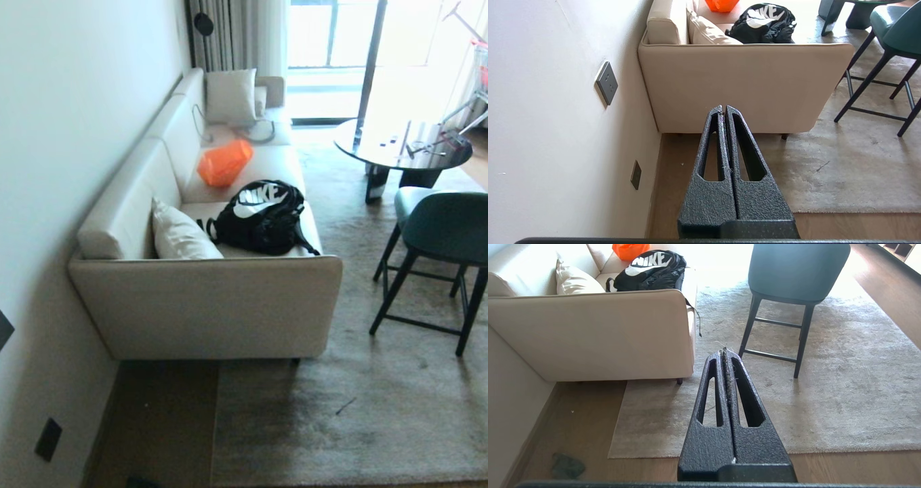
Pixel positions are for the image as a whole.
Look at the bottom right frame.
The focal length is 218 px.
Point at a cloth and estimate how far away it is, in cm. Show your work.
Location: (567, 466)
Opposite edges: (552, 465), (586, 468)
Span in the image = √((586 - 552)² + (468 - 465)²) = 34 px
True span ≈ 17.4 cm
Depth = focal length · true span / span in the image = 218 · 17.4 / 34 = 111.6 cm
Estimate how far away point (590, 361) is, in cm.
109.1
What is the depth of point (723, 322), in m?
1.729
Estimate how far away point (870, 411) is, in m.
1.200
